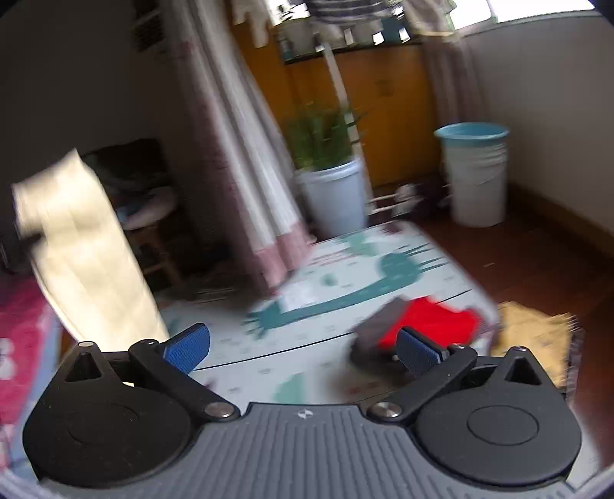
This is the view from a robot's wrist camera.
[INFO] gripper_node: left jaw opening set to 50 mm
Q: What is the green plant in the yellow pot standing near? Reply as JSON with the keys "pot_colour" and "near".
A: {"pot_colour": "pale blue-white, not yellow", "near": "the hanging curtain"}
Q: The red garment at (426, 322) is it farther from camera than the potted plant at (330, 169)?
A: No.
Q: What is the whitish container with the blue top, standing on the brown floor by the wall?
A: It looks like a white bucket with a blue basin or lid on top.
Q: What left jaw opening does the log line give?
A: 50 mm
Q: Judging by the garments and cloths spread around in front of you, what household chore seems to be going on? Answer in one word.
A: Laundry
